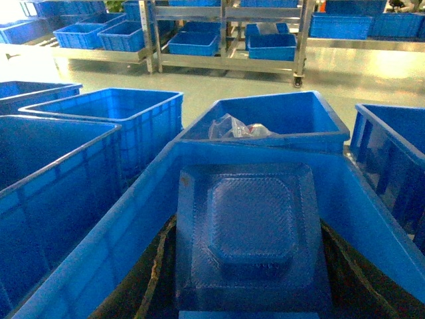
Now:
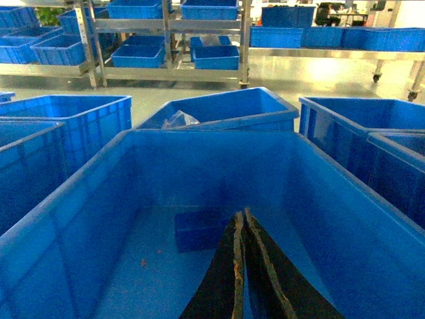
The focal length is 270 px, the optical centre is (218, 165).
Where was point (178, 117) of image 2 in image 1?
[225, 119]
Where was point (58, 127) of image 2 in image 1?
[116, 131]
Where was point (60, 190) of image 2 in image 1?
[114, 211]
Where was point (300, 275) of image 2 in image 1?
on the gripper
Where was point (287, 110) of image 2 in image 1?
[338, 131]
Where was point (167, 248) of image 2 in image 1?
hidden
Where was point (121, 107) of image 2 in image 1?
[172, 104]
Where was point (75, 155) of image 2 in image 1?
[129, 153]
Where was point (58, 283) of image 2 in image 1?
[108, 292]
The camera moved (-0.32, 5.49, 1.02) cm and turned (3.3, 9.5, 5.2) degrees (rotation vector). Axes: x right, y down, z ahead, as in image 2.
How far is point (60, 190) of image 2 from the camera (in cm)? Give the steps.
Match in image 1: (114, 211)
Lens distortion: small
Corrected for the turn = (114, 211) rotated by (-3.3, -9.5, -5.2) degrees = (63, 244)
Disparity in y = 244 - 190 = 54 px
Pixels from centre = 244 - 165 = 79 px
Depth = (focal length * move down - pixels from centre * move ahead) / disparity = (270 * 5.49 - 79 * 1.02) / 54 = (1482.3 - 80.58) / 54 = 1401.72 / 54 = 26.0 cm
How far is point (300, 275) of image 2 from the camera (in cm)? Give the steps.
Match in image 1: it moves with the camera, so can't triangulate
Estimated depth ~ 7.0 cm
